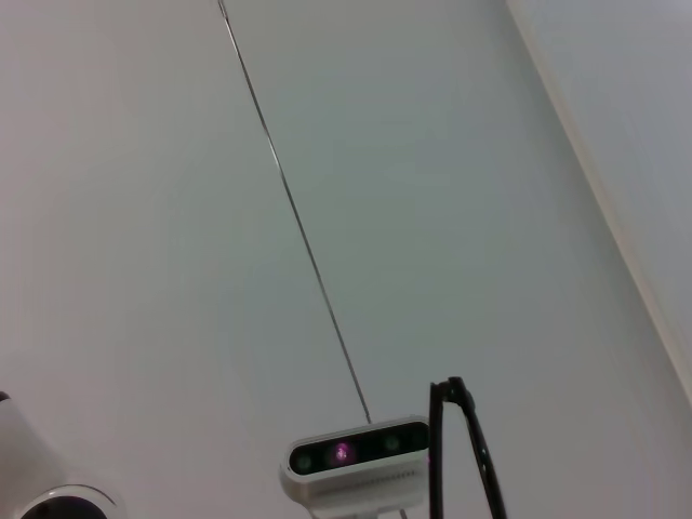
| extra depth of the surface at (571, 194) over the surface at (646, 23) | 147 mm |
| dist the surface at (387, 215) to the surface at (646, 23) | 332 mm |
| the surface at (468, 24) range from camera | 832 mm |
| depth of the surface at (387, 215) | 778 mm |
| distance from camera to the surface at (93, 217) | 753 mm |
| measured depth of the surface at (196, 310) | 742 mm |
| real distance the surface at (196, 310) to the surface at (468, 24) | 489 mm |
